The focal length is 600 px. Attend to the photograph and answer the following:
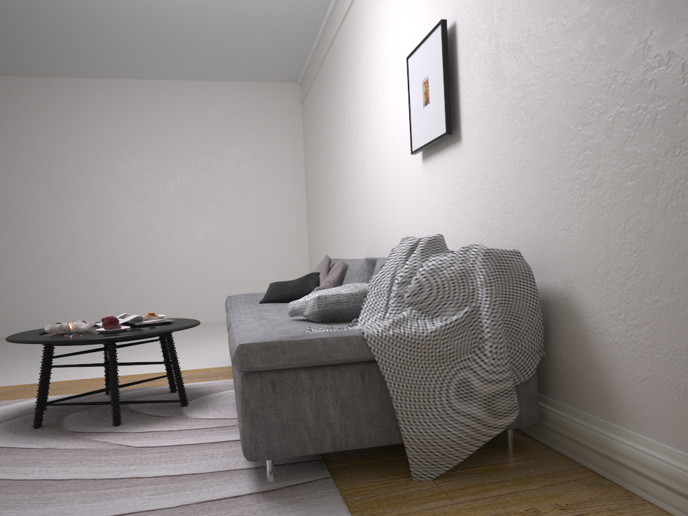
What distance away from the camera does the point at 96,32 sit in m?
6.14

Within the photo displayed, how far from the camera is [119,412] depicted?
111 inches

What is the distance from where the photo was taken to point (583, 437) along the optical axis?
201 cm

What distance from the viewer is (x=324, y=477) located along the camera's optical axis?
202cm

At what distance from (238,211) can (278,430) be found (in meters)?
6.35

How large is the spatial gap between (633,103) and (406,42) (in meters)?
2.23

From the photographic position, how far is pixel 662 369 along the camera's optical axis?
168 centimetres

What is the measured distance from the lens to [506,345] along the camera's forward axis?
2.13m

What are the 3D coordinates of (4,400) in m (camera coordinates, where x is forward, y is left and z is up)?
(3.51, 2.14, -0.84)

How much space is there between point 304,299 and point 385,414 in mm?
1002

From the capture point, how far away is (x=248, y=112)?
8.06 meters

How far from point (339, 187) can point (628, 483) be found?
4500 mm

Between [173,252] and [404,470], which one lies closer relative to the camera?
[404,470]

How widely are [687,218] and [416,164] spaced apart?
220 centimetres

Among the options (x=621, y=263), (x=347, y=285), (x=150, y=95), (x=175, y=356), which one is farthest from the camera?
(x=150, y=95)

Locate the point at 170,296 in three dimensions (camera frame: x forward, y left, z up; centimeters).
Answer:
(780, 258, -50)

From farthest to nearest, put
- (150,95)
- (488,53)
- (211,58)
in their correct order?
(150,95), (211,58), (488,53)

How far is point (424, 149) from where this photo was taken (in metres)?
3.36

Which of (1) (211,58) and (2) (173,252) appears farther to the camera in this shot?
(2) (173,252)

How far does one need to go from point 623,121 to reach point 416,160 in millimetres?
1917

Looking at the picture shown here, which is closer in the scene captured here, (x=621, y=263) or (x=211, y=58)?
(x=621, y=263)

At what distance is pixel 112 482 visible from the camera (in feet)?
6.78

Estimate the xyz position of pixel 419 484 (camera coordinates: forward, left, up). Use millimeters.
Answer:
(1950, -170, -738)
